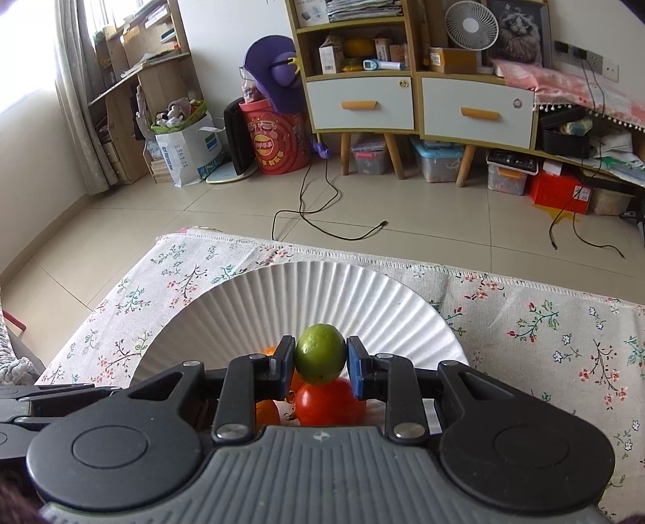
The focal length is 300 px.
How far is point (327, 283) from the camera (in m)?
0.210
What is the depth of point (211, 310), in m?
0.211
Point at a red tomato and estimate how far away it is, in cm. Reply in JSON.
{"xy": [327, 404], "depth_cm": 14.3}
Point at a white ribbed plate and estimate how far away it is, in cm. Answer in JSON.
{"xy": [245, 315], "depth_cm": 21.2}
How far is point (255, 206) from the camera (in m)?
1.089
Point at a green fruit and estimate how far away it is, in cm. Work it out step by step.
Pixel: (321, 350)
Edge pixels: (320, 323), (320, 384)
Apparent size = 384 - 323 = 61 px
Physical size ≈ 2.6 cm
Depth = focal length · physical size / apparent size = 300 · 2.6 / 61 = 12.8 cm
